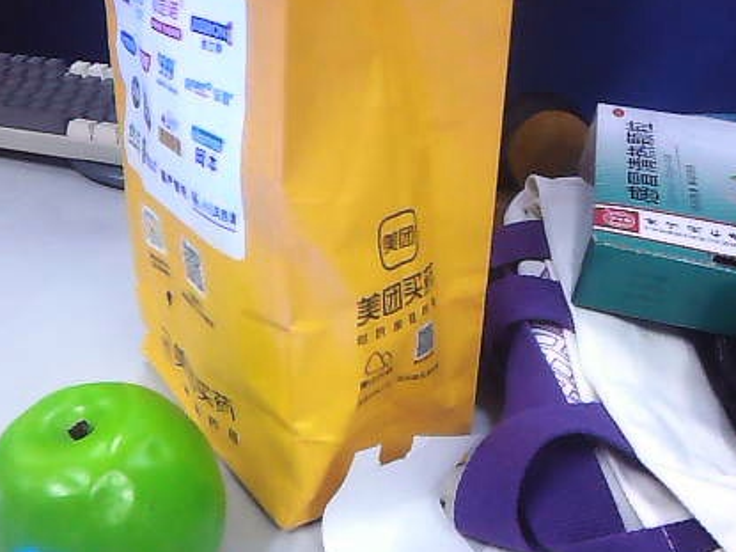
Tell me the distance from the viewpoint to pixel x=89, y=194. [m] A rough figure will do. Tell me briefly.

Roughly 0.62 metres.

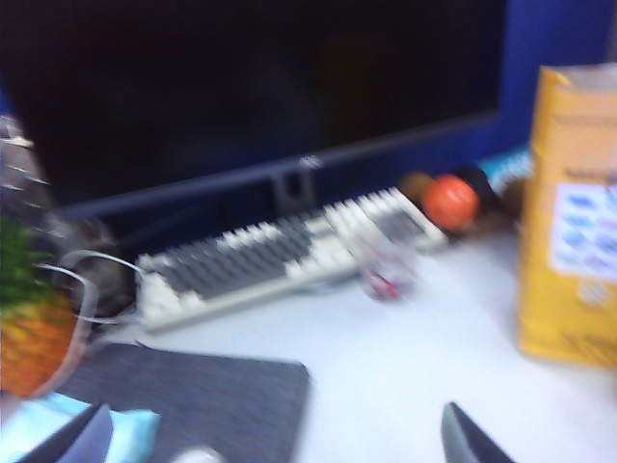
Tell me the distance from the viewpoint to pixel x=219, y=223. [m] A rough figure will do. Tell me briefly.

Roughly 0.73 metres.

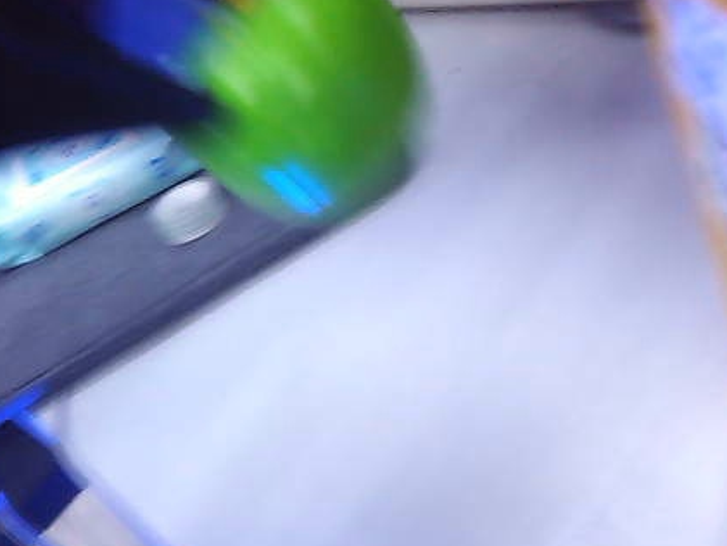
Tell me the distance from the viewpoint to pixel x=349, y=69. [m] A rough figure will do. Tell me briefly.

Roughly 0.22 metres.

